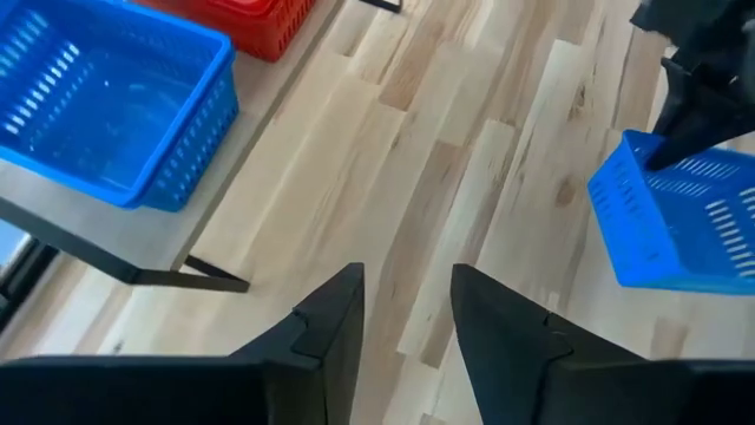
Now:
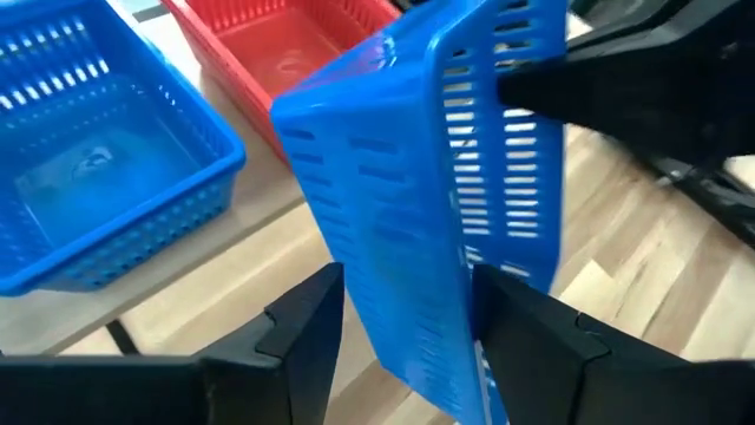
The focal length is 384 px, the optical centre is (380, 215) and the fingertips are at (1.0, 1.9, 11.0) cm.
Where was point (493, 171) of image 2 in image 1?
out of view
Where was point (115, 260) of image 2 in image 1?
[183, 173]
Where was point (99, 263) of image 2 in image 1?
[174, 177]
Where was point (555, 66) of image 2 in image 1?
out of view
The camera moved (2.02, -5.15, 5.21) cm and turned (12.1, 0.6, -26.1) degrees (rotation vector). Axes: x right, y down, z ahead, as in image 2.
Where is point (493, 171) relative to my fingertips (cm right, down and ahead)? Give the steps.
Same point in image 1: out of view, so can't triangulate
Depth: about 16.6 cm
Right of the camera = (x - centre x) * depth / focal length = (493 - 380) * 16.6 / 384 = 4.9 cm
Down from the camera = (y - centre y) * depth / focal length = (171 - 215) * 16.6 / 384 = -1.9 cm
From the fingertips = (right, down, depth) - fingertips = (4.9, -1.9, 16.6) - (1.0, 1.9, 11.0) = (3.9, -3.8, 5.6) cm
Is that point where the fingertips would close? no
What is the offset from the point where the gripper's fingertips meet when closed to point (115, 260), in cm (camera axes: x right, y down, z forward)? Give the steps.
Same point in image 1: (183, 173)
Lens distortion: small
Without the rotation = (183, 173) rotated by (-12.1, -0.6, 26.1) degrees = (203, 170)
Parallax in y = 170 - 260 = -90 px
Pixels from centre = 170 - 215 = -45 px
Depth = (focal length * move down - pixels from centre * move ahead) / parallax = (384 * (-5.15) - (-45) * 5.21) / (-90) = (-1977.6 - (-234.45)) / (-90) = -1743.15 / (-90) = 19.4 cm
Right of the camera: about -13.6 cm
Down from the camera: about 2.3 cm
From the fingertips = (right, down, depth) - fingertips = (-13.6, 2.3, 19.4) - (1.0, 1.9, 11.0) = (-14.6, 0.4, 8.4) cm
Is that point where the fingertips would close? no
